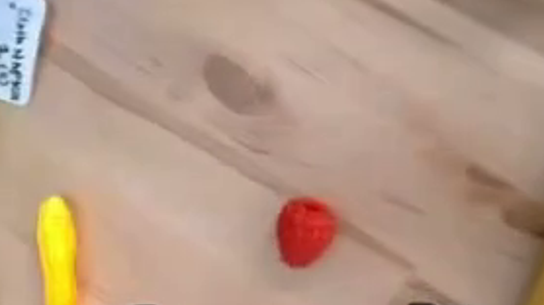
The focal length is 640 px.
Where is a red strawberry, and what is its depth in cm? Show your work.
Pixel: (306, 231)
Edges: (307, 198), (307, 266)
Apparent size = 266 − 198 = 68 px
Physical size ≈ 2.7 cm
Depth = focal length × physical size ÷ apparent size = 640 × 2.7 ÷ 68 = 25.4 cm
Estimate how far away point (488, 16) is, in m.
0.230
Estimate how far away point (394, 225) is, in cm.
25.0
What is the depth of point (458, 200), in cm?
24.2
